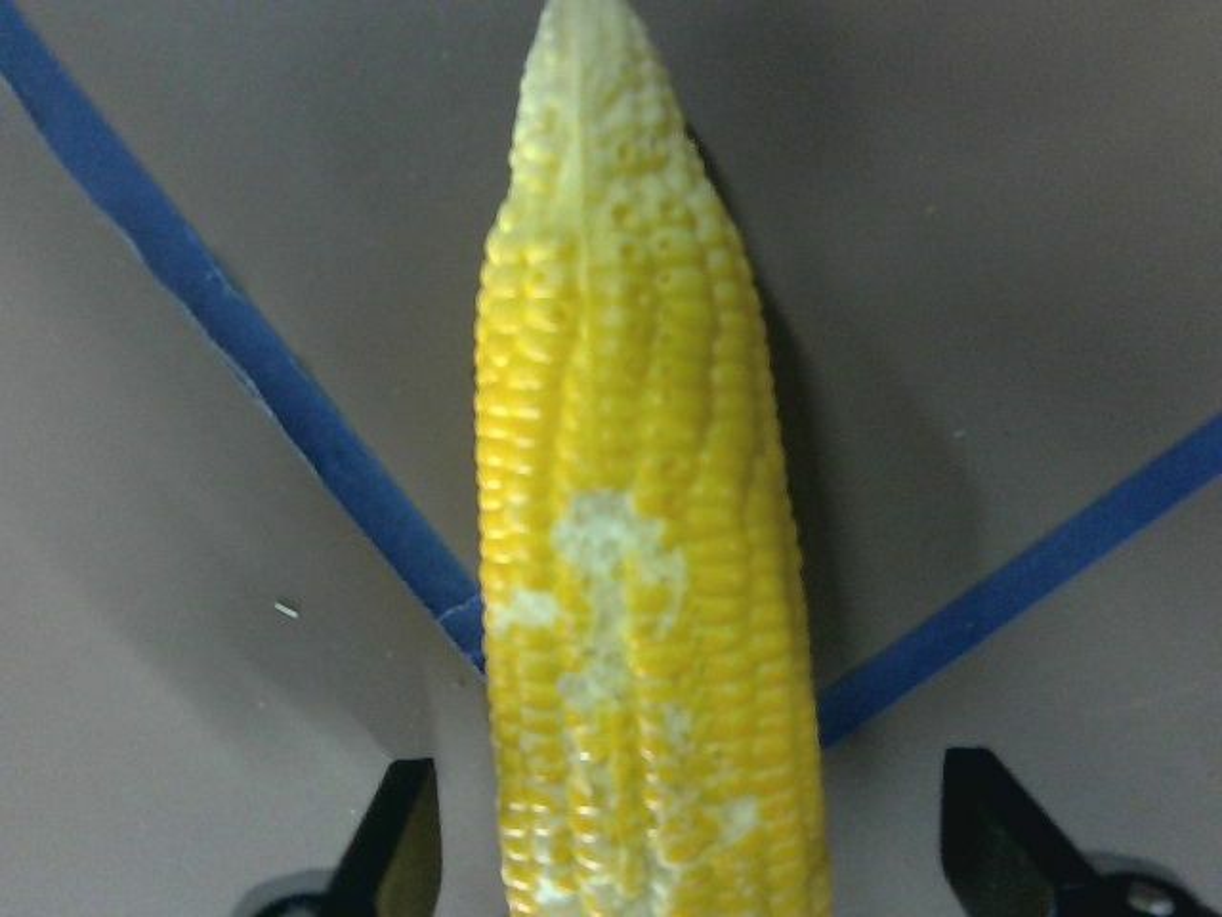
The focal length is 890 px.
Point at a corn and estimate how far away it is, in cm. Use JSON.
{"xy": [642, 572], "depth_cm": 11.5}
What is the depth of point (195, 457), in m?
0.154
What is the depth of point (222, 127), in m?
0.145
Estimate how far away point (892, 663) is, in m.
0.165
